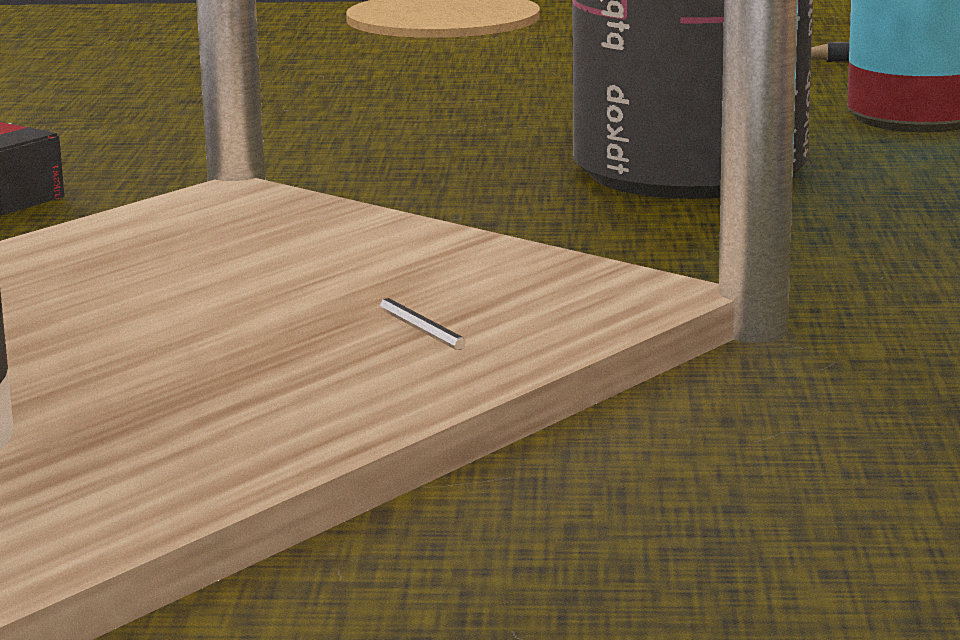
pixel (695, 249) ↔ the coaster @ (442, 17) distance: 15 inches
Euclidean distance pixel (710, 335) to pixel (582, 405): 2 inches
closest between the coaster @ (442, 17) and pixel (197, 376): pixel (197, 376)
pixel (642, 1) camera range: 27 inches
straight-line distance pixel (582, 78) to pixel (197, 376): 9 inches
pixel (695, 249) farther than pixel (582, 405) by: 5 inches
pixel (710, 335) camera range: 22 inches
